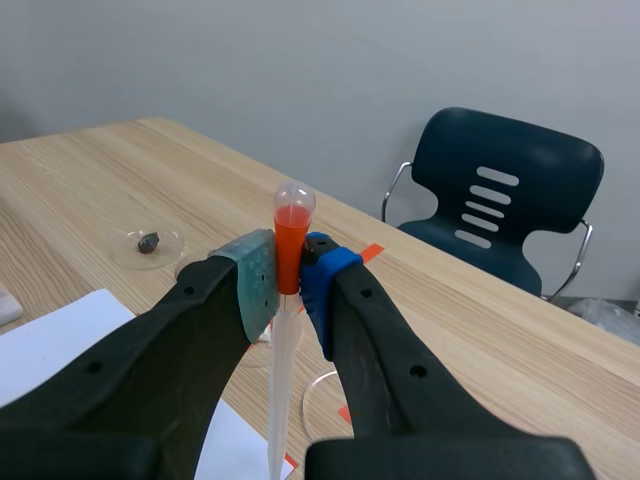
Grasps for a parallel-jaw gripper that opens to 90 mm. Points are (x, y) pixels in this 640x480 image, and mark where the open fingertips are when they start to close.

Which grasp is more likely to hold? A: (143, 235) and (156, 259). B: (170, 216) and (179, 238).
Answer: A

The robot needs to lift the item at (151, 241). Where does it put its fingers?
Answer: [[122, 249], [175, 242]]

